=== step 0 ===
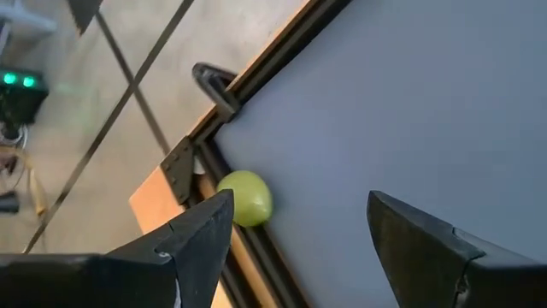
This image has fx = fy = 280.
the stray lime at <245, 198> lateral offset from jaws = 4 centimetres left
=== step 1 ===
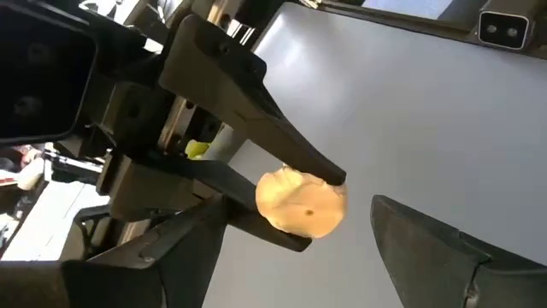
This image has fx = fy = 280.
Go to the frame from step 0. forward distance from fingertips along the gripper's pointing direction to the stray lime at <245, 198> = 13 centimetres
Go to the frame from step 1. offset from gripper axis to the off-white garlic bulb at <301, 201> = 0 centimetres left / 1 centimetre up
